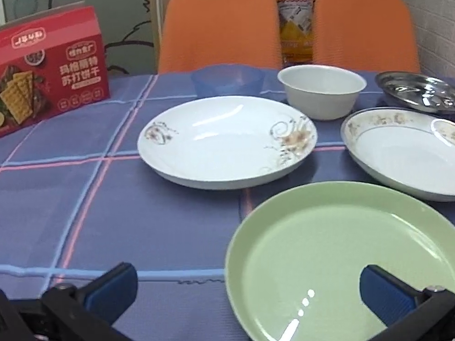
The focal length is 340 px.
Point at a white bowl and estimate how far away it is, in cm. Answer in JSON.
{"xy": [324, 97], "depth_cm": 38.0}
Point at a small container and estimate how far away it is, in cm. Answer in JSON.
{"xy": [224, 74], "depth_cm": 47.4}
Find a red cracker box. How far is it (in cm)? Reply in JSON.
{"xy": [36, 68], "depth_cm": 40.0}
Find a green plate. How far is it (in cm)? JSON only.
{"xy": [299, 254], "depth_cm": 24.1}
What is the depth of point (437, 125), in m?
0.369
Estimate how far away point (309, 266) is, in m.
0.232
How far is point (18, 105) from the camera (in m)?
0.406
